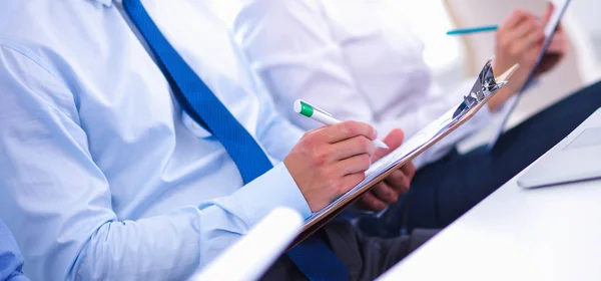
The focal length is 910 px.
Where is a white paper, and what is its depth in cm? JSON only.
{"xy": [399, 154], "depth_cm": 95.9}
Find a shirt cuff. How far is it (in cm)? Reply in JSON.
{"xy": [271, 195], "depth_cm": 103.6}
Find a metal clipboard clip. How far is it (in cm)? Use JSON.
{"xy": [484, 87], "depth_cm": 97.2}
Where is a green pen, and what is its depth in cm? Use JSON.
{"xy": [324, 117], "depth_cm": 100.4}
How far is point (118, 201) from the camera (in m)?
1.111
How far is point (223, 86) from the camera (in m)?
1.268
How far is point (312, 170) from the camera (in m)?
1.025
